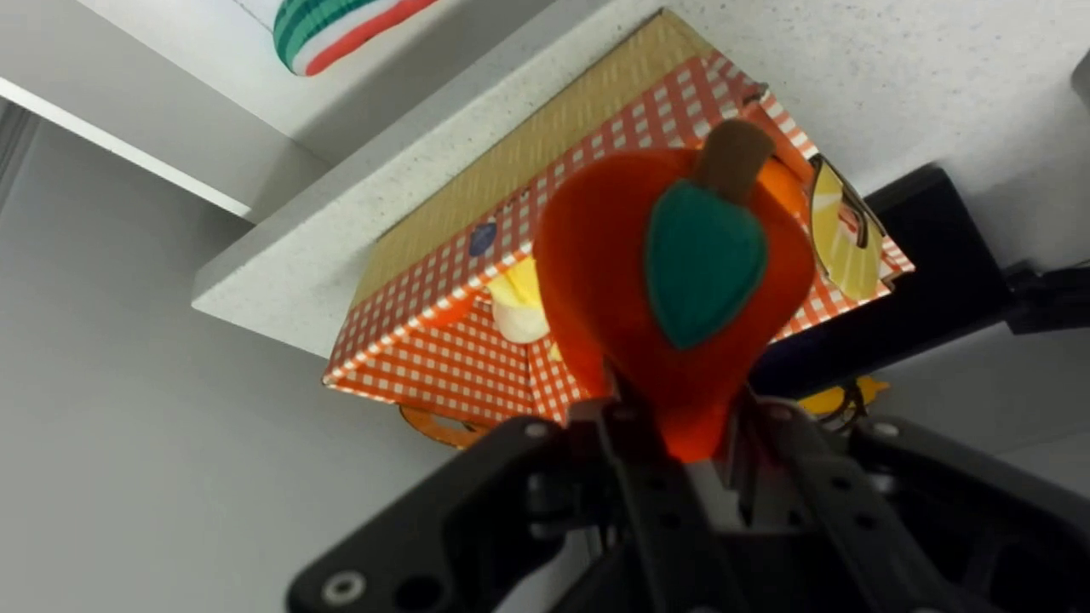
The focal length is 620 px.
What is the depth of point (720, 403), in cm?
14.1
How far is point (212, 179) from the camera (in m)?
0.442
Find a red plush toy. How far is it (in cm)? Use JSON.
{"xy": [675, 254], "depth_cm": 14.0}
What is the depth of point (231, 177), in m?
0.458
